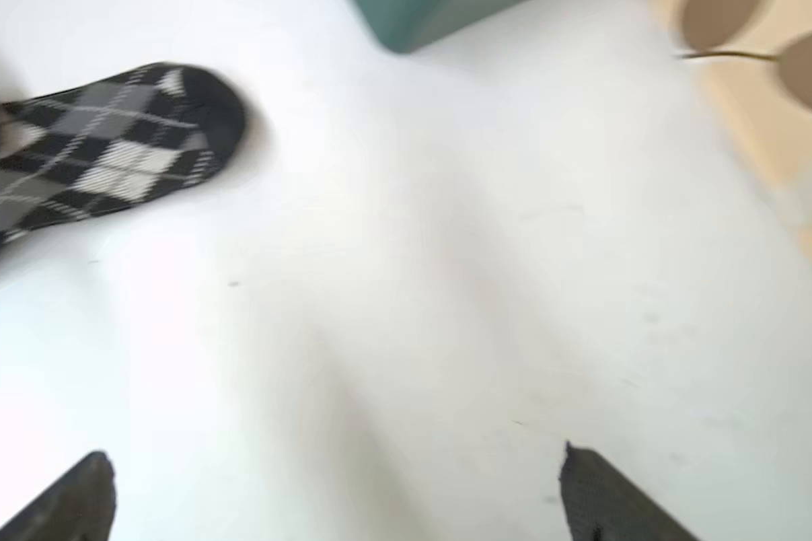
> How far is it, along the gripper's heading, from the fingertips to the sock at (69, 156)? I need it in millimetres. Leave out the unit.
169
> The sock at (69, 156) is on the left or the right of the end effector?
left
